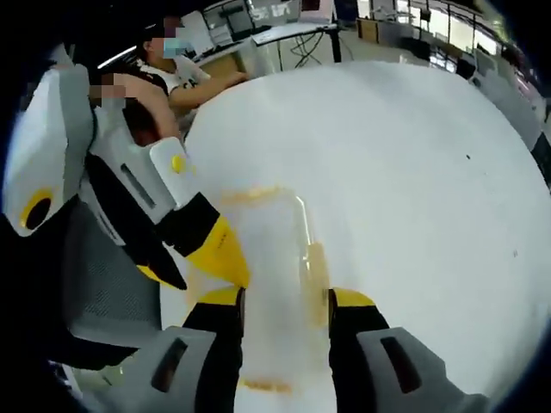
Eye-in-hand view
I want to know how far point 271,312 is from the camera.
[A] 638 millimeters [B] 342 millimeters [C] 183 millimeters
[C]
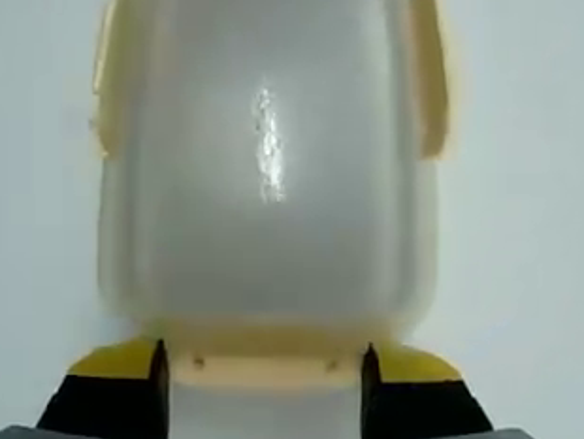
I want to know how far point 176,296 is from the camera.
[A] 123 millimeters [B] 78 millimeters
[A]
